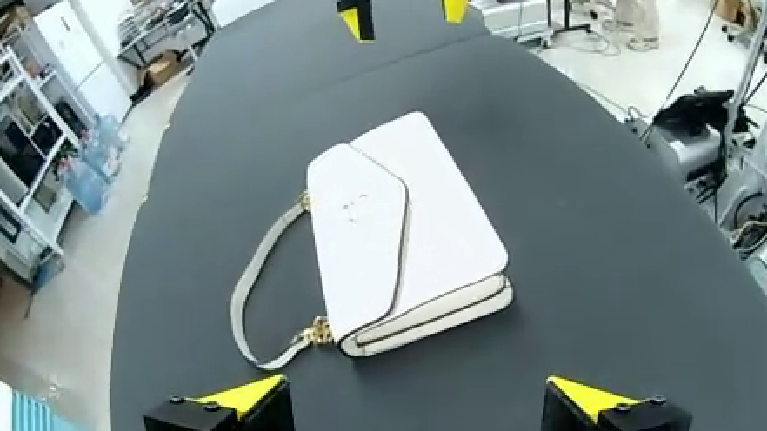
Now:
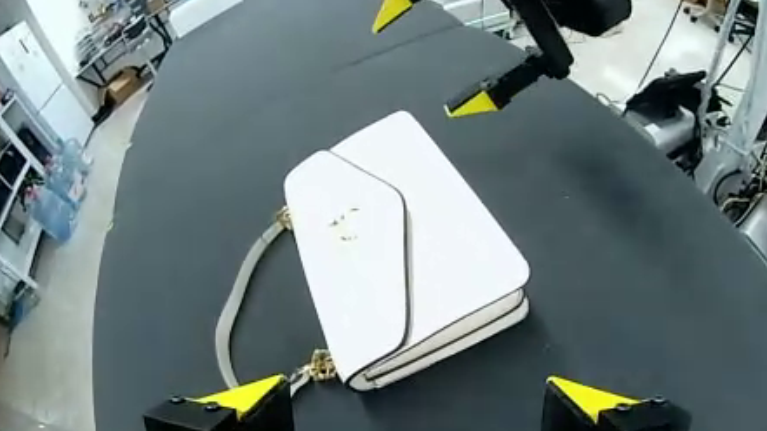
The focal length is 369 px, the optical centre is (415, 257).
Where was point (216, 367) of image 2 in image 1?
[230, 334]
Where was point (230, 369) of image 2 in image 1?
[242, 336]
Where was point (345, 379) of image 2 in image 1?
[337, 342]
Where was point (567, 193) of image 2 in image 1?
[566, 196]
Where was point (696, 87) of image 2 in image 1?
[724, 106]
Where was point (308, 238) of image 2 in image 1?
[322, 220]
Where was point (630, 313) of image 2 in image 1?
[612, 312]
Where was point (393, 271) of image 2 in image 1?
[390, 251]
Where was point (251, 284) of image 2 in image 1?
[268, 258]
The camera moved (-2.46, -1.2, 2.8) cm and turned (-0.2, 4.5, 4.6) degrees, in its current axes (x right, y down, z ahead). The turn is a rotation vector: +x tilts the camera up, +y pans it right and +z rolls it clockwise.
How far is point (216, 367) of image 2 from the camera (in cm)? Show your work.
In image 1: (230, 334)
Lens distortion: too large to triangulate
Depth by eye ≈ 28.3 cm
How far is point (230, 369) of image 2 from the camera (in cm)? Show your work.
In image 1: (242, 336)
Lens distortion: too large to triangulate
Depth by eye ≈ 27.7 cm
